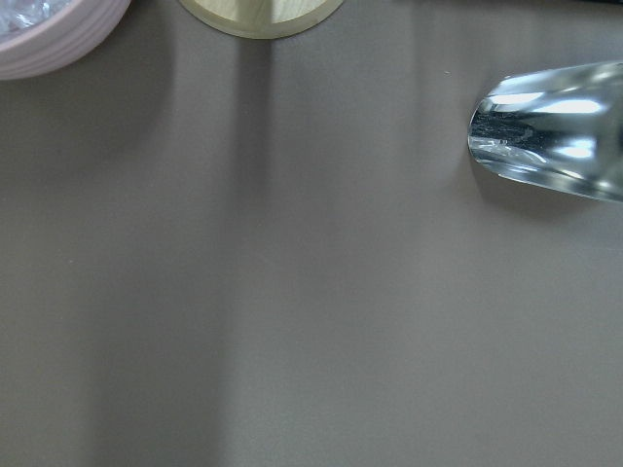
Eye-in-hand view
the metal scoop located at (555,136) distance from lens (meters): 0.303
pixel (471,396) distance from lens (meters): 0.313
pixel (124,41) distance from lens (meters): 0.315
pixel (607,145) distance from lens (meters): 0.298
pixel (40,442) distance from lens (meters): 0.295
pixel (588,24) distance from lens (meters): 0.334
